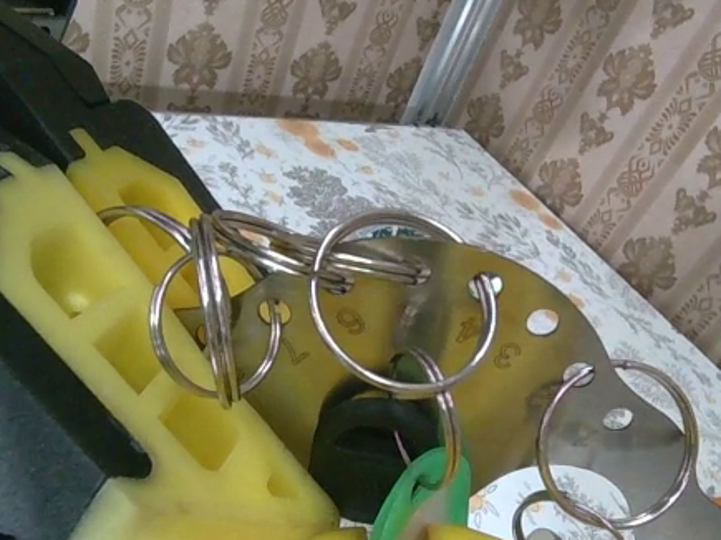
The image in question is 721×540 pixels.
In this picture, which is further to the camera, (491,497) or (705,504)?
(491,497)

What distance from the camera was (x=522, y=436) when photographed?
0.289 feet

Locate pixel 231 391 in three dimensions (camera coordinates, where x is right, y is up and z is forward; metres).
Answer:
(-0.016, -0.016, 0.082)

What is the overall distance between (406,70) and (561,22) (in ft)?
0.647

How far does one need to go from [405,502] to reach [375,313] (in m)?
0.025

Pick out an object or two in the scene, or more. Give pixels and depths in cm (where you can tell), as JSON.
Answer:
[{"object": "green key", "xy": [415, 520], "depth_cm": 8.2}, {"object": "keyring", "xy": [395, 320]}]

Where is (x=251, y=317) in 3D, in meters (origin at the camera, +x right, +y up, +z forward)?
(-0.014, -0.006, 0.084)

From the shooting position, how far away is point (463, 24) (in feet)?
2.622

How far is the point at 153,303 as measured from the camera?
7.9 centimetres

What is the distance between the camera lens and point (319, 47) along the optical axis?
74.3cm

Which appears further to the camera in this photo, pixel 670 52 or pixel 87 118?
pixel 670 52

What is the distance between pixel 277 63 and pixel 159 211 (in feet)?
2.203

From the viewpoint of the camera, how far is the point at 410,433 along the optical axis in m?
0.087

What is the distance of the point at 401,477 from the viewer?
8.3cm

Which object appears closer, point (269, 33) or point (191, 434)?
point (191, 434)

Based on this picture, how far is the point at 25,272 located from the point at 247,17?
66.4 centimetres

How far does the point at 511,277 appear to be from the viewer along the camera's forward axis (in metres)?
0.078

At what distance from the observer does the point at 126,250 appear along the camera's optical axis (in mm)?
85
